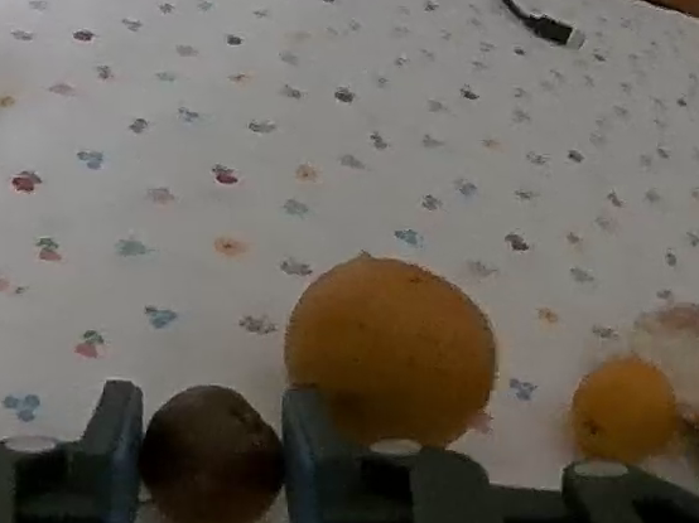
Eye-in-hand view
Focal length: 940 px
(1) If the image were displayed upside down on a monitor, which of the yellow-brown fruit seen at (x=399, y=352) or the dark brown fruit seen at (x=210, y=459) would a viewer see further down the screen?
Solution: the yellow-brown fruit
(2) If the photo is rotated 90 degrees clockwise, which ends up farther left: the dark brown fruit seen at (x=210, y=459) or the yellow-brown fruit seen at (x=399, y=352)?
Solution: the dark brown fruit
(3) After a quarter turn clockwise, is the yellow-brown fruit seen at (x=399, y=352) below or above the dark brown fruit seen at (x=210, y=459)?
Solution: below
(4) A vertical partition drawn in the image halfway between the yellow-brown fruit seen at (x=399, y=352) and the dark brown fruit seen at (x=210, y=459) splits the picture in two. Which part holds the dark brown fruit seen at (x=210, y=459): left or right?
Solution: left
